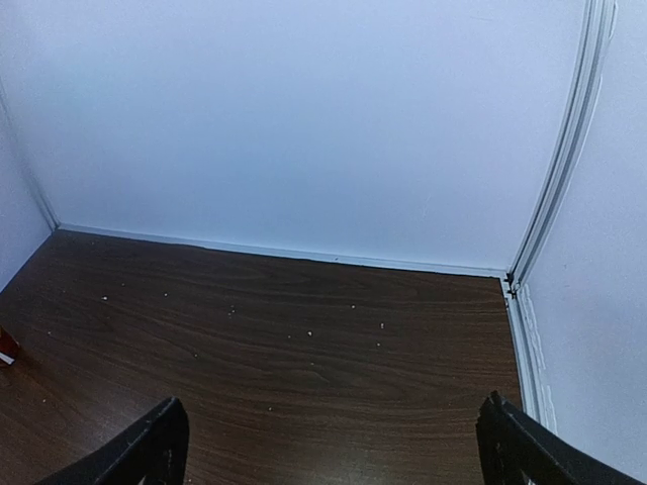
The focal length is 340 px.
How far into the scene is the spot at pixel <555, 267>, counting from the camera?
47.8 centimeters
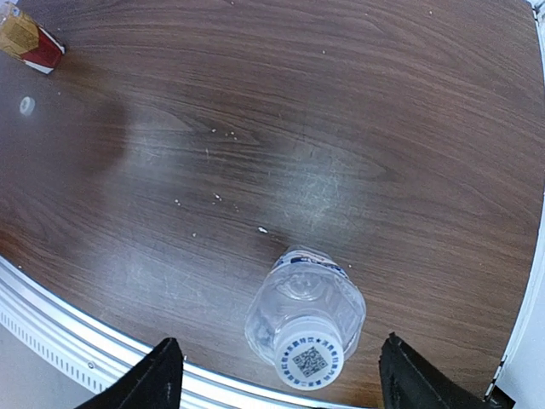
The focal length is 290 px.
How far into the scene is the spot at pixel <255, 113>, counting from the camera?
31.5 centimeters
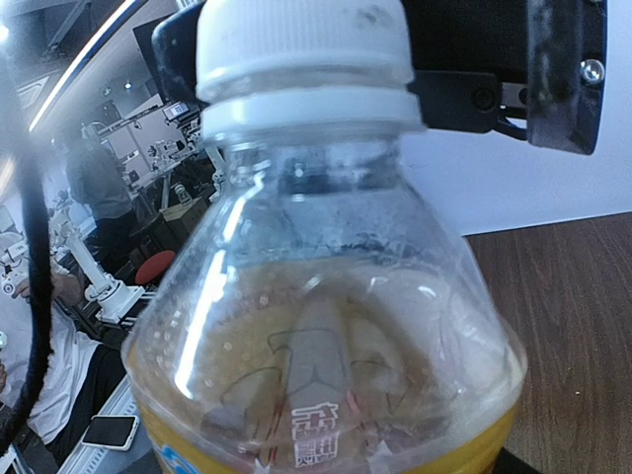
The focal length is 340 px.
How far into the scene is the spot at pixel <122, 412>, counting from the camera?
55.9 centimeters
